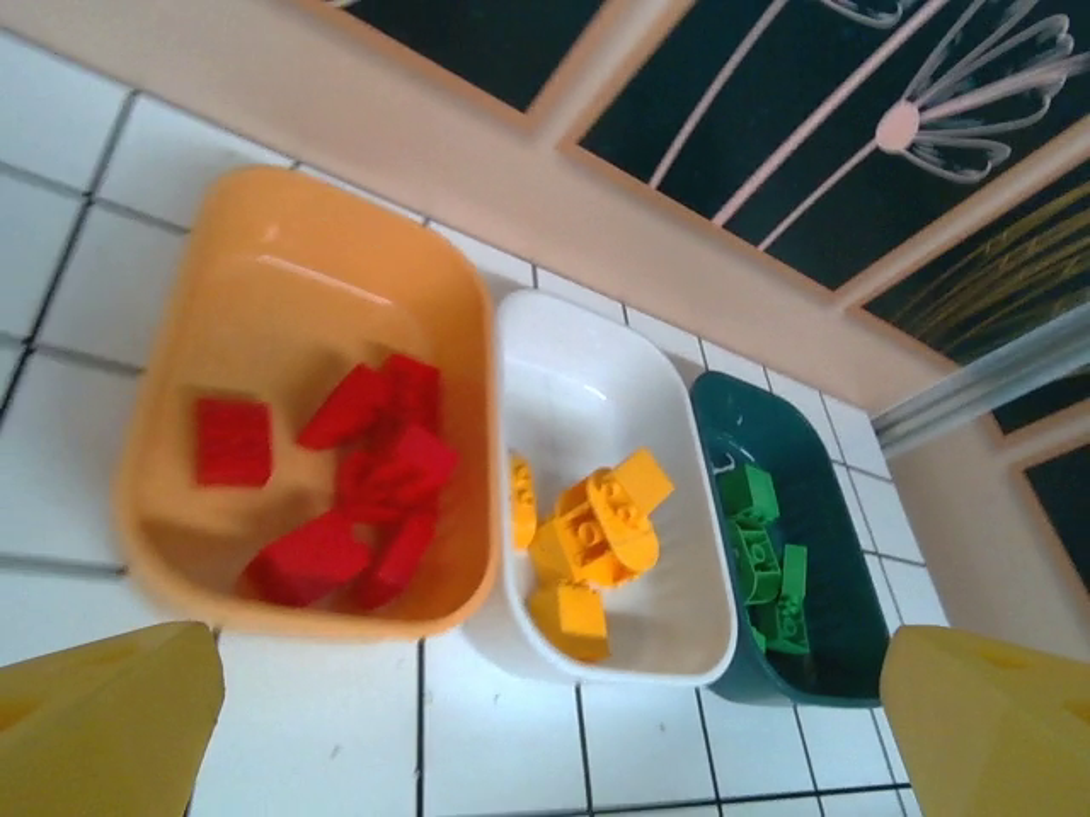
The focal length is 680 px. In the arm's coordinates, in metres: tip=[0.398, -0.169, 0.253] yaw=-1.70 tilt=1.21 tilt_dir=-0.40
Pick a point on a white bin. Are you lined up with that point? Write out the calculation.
White bin: pixel (578, 365)
Going straight down, the gripper lands: below the image
Gap right in the image ≈ 0.181 m
Gap up in the image ≈ 0.303 m
Image right, in the arm's axes = (cos(yaw), sin(yaw)) = (cos(-1.70), sin(-1.70)) = (-0.129, -0.992)
Image up, in the arm's axes = (-sin(yaw), cos(yaw)) = (0.992, -0.129)
Move = gap right × image right + gap up × image up = 0.181 × (-0.129, -0.992) + 0.303 × (0.992, -0.129) = (0.277, -0.219) m
New position = tip + move = (0.398, -0.169) + (0.277, -0.219) = (0.675, -0.388) m
Distance to move = √(0.277² + (-0.219)²) = 0.353 m
Lined up (within 0.02 m)? 0.353 ≥ 0.02, so no
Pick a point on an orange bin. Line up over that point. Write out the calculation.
Orange bin: pixel (258, 206)
Going straight down, the gripper lands: below the image
Gap right in the image ≈ -0.055 m
Gap up in the image ≈ 0.276 m
Image right, in the arm's axes = (cos(yaw), sin(yaw)) = (cos(-1.70), sin(-1.70)) = (-0.129, -0.992)
Image up, in the arm's axes = (-sin(yaw), cos(yaw)) = (0.992, -0.129)
Move = gap right × image right + gap up × image up = -0.055 × (-0.129, -0.992) + 0.276 × (0.992, -0.129) = (0.281, 0.019) m
New position = tip + move = (0.398, -0.169) + (0.281, 0.019) = (0.679, -0.150) m
Distance to move = √(0.281² + 0.019²) = 0.282 m
Lined up before moving (within 0.02 m)? 0.282 ≥ 0.02, so no
